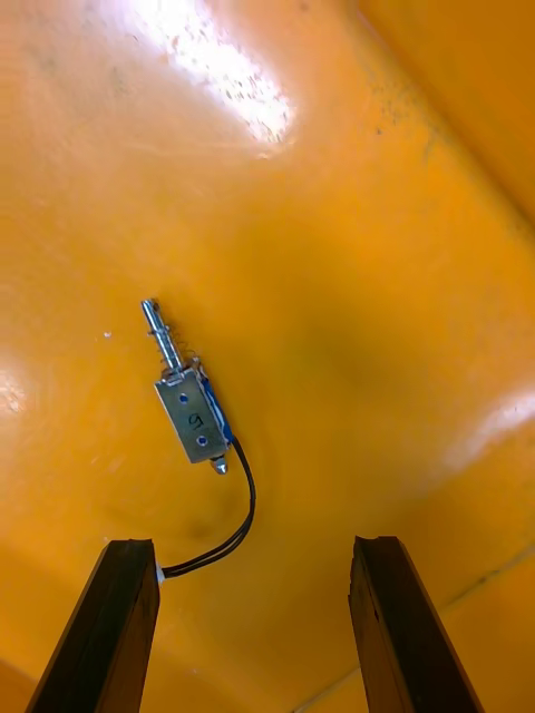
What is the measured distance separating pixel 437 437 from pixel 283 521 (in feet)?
0.216

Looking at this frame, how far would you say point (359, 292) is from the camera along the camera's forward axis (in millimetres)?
143

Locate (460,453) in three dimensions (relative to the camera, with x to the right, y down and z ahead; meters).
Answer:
(0.075, 0.040, 0.160)

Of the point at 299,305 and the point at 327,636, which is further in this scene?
the point at 327,636

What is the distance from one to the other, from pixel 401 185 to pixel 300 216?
0.032 metres

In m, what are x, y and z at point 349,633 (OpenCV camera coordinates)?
(0.039, 0.123, 0.185)

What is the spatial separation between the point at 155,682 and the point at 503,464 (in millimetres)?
176

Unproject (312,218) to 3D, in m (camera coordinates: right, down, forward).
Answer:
(0.017, -0.039, 0.136)

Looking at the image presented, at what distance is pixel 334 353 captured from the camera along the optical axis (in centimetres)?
14.9

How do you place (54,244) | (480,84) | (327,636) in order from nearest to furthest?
(480,84), (54,244), (327,636)

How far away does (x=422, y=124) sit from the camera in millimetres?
128

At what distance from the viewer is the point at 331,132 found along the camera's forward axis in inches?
5.07

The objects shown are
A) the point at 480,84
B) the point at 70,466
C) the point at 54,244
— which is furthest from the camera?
the point at 70,466

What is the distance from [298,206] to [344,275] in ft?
0.087

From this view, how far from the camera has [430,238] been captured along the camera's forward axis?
138 millimetres

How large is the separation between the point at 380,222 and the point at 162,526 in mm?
136

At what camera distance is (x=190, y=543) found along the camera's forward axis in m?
0.171

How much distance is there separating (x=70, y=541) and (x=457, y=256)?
17.6 centimetres

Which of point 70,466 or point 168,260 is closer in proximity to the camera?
point 168,260

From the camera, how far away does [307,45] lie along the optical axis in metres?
0.122

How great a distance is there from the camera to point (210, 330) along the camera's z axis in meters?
0.146

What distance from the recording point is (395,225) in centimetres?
13.7

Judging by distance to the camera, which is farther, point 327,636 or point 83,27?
point 327,636
